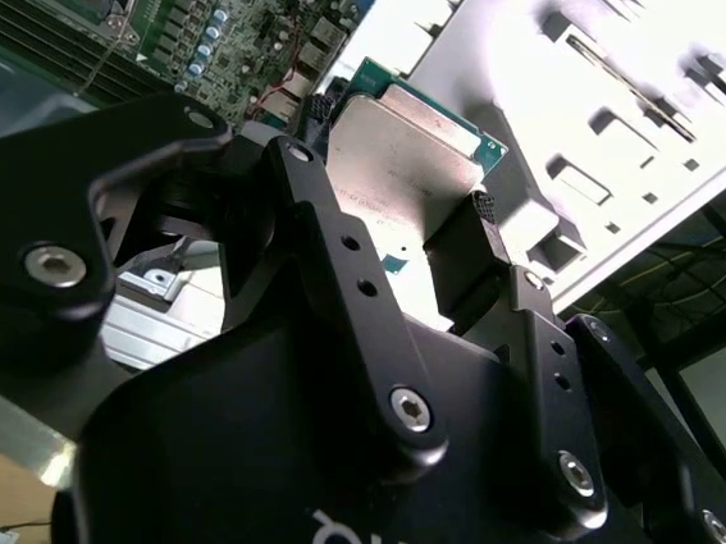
What is the distance between the camera and the cpu at (401, 147)?
A) 8.4 cm
B) 4.7 cm
C) 15.2 cm
Answer: C
Of the point at (149, 10) and the point at (251, 478), which has the smaller depth?
A) the point at (149, 10)
B) the point at (251, 478)
Answer: B
Tell me the distance from the viewpoint to the point at (378, 41).
A) 35.5 cm
B) 19.6 cm
Answer: A
